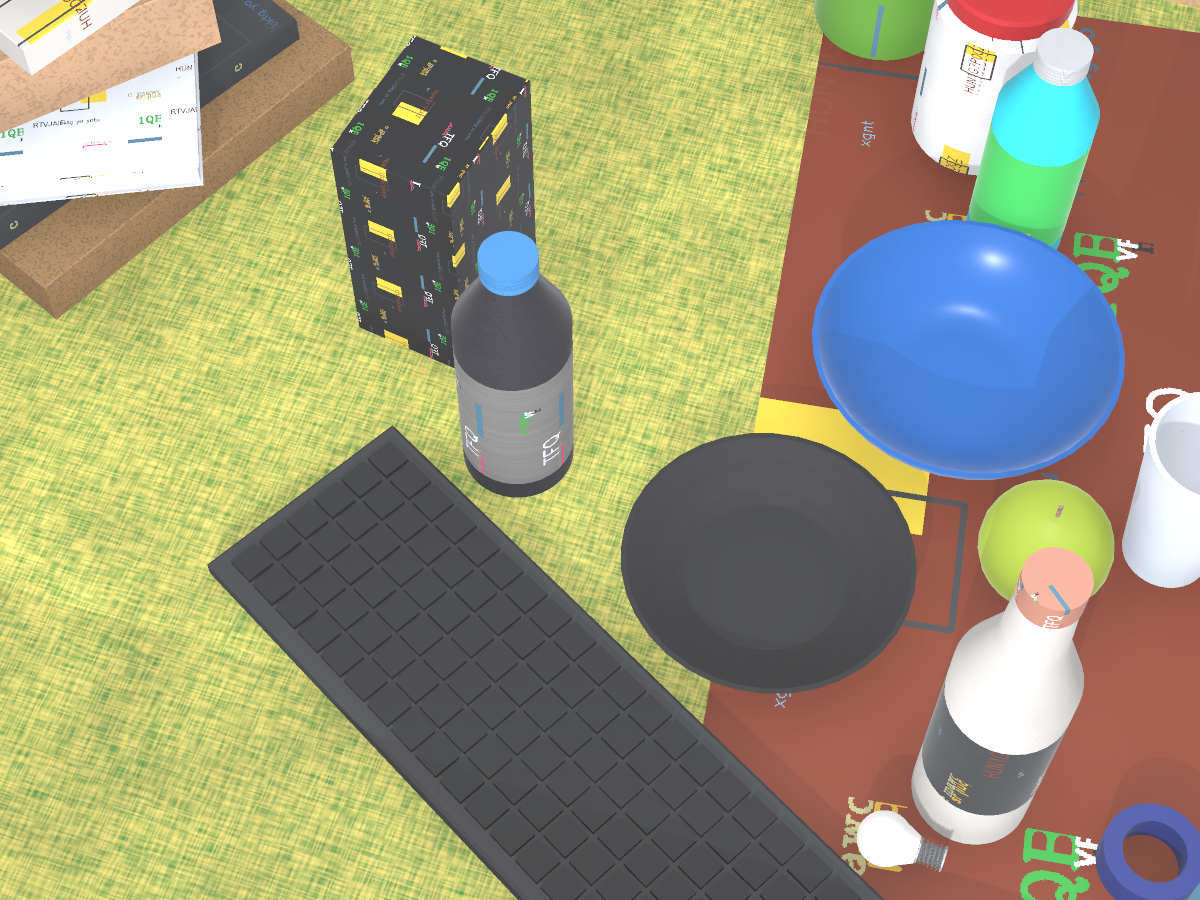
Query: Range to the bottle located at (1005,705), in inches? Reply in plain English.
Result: About 36.1 in from the camera.
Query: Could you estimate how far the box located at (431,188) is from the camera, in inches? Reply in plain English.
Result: It's about 41.5 in away.
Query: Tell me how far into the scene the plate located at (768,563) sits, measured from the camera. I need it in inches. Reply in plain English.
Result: Around 44.2 in.
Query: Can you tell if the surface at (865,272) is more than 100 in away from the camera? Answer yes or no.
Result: no
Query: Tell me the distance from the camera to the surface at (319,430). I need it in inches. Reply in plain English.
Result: Maybe 46.1 in.
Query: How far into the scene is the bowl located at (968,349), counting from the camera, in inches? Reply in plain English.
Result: Estimated at 47.1 in.
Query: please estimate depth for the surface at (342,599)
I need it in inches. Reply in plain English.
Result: Its depth is about 43.1 in.
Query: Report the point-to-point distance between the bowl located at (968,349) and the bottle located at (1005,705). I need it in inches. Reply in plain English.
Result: About 12.9 in apart.
